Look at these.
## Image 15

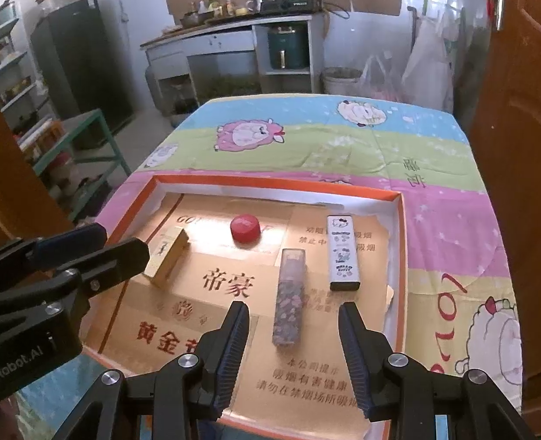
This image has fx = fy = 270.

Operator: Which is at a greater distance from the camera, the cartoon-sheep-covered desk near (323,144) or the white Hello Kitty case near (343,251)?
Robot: the cartoon-sheep-covered desk
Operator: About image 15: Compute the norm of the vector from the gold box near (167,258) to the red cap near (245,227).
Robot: roughly 0.083 metres
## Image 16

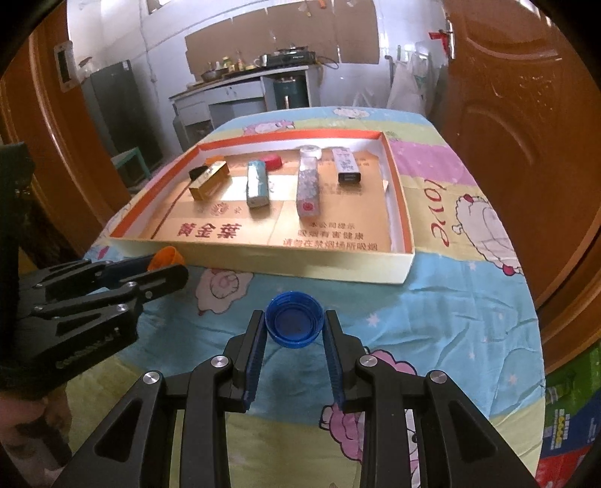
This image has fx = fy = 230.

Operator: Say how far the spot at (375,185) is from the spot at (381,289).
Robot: roughly 0.131 metres
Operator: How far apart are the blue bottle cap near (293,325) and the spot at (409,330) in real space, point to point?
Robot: roughly 0.076 metres
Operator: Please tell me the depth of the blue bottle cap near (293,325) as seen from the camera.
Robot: roughly 0.119 metres
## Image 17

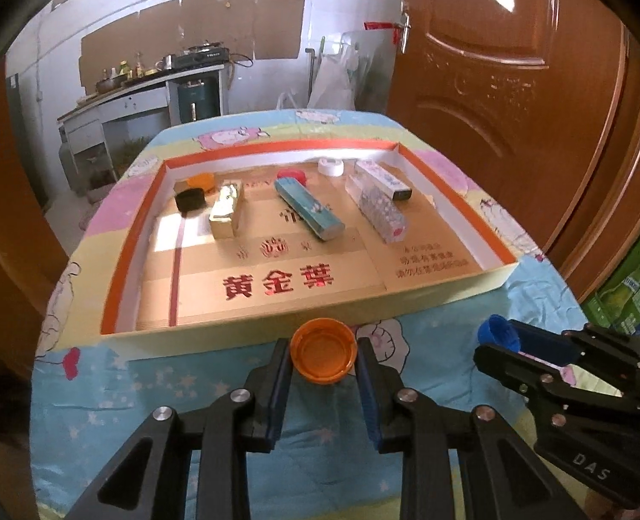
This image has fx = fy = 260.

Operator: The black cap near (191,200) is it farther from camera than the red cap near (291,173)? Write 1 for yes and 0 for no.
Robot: 0
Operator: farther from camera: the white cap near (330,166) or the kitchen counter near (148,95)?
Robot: the kitchen counter
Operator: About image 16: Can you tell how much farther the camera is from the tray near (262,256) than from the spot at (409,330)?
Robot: roughly 0.030 metres
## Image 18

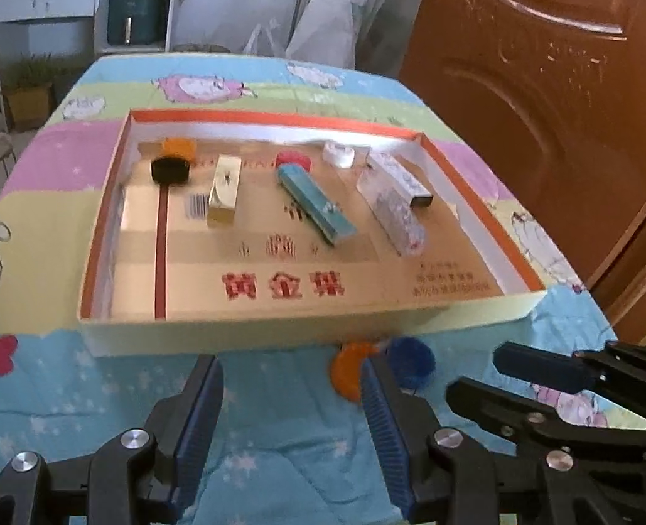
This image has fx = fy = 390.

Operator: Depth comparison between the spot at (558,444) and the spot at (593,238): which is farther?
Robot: the spot at (593,238)
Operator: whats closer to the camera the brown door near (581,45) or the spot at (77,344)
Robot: the spot at (77,344)
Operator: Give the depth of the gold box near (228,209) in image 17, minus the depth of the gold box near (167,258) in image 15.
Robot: -0.052 metres
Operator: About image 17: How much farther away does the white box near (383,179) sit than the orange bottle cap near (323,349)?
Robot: roughly 0.156 metres
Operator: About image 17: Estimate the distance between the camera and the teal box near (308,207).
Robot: roughly 0.215 metres
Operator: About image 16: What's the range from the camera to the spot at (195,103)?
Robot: roughly 1.472 metres
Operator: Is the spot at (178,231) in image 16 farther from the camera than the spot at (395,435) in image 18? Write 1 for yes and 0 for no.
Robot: 1
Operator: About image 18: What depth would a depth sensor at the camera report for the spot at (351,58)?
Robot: roughly 1.371 metres
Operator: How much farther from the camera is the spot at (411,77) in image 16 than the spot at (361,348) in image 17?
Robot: 0.776 metres
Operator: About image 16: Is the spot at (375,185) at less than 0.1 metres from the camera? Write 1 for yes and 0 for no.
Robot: 0
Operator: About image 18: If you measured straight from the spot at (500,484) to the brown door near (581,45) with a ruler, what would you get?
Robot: roughly 0.759 metres
